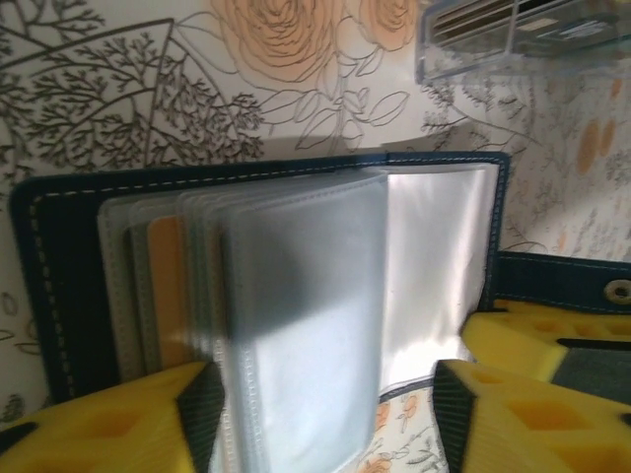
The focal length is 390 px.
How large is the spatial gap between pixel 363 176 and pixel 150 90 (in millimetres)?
59

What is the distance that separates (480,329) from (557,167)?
14.1 centimetres

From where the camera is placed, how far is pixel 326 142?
113 millimetres

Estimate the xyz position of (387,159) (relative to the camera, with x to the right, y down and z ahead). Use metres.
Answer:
(0.023, -0.026, 0.129)

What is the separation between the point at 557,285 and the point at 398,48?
0.365 ft

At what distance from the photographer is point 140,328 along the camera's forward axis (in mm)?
82

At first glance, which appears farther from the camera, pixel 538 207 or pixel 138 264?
pixel 538 207

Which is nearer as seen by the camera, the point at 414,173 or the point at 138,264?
the point at 138,264

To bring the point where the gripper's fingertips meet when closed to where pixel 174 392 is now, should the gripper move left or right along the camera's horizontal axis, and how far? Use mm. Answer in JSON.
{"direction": "left", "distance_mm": 30}

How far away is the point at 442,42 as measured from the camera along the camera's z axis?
12.8cm

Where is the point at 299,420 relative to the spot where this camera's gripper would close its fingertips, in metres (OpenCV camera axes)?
(-0.007, 0.018, 0.017)

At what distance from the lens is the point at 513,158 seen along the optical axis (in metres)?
0.195

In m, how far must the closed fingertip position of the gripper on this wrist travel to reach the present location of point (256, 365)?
0.017

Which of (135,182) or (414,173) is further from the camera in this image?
(414,173)

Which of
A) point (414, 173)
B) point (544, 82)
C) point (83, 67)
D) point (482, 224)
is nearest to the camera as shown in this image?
point (83, 67)

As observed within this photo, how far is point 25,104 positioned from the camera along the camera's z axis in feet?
0.221

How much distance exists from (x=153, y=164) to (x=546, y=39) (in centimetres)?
14.7

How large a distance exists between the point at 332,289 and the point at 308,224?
0.022 meters

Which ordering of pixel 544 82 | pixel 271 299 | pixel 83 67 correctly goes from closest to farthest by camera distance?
pixel 83 67
pixel 271 299
pixel 544 82

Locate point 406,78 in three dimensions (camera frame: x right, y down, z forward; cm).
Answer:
(3.0, -5.4, 12.9)

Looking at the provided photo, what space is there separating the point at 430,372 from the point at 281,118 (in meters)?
0.121

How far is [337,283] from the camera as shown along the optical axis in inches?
4.26

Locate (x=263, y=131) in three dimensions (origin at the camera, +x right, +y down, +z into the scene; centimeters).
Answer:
(-1.4, -2.7, 9.9)

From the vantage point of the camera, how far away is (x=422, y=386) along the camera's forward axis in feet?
0.529

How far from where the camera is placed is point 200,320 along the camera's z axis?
8.6 centimetres

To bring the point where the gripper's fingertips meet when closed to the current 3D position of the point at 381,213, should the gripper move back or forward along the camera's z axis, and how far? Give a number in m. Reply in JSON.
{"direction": "forward", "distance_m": 0.021}

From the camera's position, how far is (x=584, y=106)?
0.241 m
